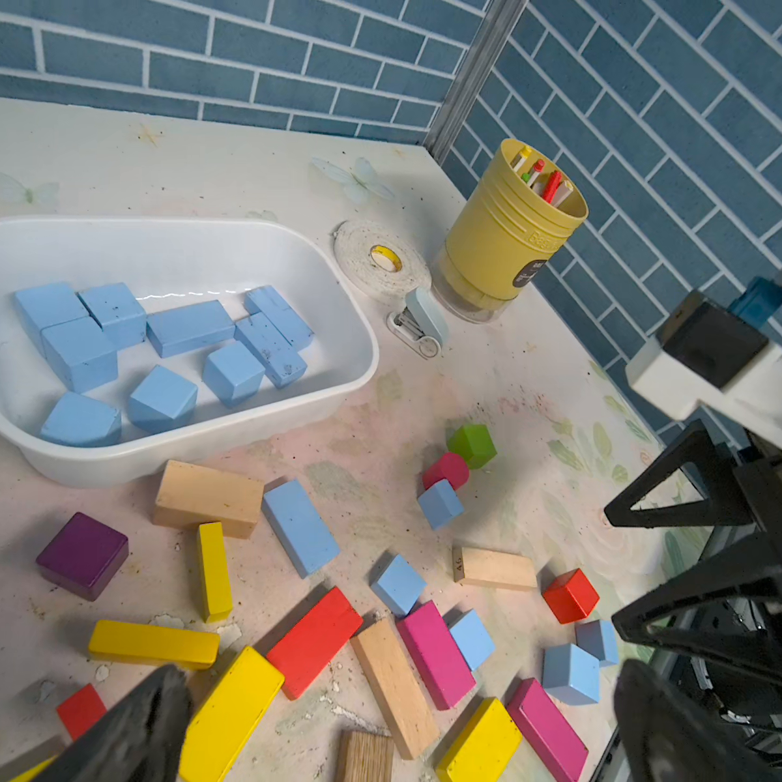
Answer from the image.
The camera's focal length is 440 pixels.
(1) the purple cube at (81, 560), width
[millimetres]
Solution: 34 mm
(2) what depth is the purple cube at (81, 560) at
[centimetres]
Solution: 22.5 cm
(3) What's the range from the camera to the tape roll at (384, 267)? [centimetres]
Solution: 50.9 cm
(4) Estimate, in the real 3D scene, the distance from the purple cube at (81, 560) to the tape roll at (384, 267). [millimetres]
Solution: 395 mm
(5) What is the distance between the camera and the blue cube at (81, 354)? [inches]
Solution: 10.8 in
